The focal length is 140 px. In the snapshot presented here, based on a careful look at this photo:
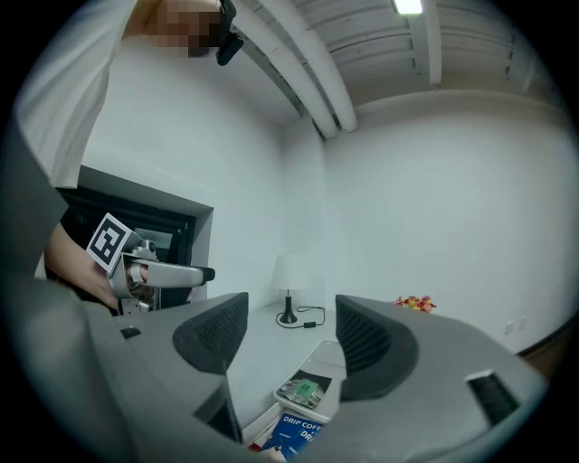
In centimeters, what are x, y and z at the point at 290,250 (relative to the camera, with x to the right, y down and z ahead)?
(0.7, 17.3, 108.7)

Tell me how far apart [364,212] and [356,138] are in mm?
766

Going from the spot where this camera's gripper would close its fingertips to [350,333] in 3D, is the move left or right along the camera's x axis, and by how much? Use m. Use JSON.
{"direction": "right", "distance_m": 0.042}

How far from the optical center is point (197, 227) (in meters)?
0.789

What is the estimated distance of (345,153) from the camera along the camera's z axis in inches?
46.20

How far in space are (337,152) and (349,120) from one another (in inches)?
13.41

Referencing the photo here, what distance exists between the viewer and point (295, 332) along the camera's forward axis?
1.798 feet

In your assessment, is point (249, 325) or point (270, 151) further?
point (270, 151)

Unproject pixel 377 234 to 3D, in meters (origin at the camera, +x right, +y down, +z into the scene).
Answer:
(0.656, 0.039, 0.919)

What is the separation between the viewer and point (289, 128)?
4.506ft

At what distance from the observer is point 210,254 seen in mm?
648

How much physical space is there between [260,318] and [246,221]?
0.610 metres

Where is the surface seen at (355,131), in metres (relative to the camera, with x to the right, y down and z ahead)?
(0.672, -0.999, 1.136)

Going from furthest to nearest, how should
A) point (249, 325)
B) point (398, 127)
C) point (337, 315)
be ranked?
1. point (398, 127)
2. point (249, 325)
3. point (337, 315)

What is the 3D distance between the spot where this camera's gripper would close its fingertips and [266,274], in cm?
92.2

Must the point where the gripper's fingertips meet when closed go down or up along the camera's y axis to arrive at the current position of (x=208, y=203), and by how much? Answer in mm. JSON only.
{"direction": "up", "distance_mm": 191}

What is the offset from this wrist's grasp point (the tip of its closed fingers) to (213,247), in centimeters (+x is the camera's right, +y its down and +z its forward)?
(-40.2, 4.2, 55.9)

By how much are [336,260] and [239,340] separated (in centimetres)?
109.0

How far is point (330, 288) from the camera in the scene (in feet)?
3.020

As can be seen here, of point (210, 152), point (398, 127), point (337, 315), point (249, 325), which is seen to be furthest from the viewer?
point (398, 127)

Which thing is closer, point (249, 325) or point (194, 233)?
point (249, 325)

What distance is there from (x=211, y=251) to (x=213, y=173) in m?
0.456

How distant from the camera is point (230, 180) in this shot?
809 millimetres

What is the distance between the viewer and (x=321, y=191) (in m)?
1.027

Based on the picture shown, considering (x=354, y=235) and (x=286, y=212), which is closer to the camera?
(x=354, y=235)

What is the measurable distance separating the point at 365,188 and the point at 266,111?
4.270 ft

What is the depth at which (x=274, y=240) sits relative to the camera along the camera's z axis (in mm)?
1094
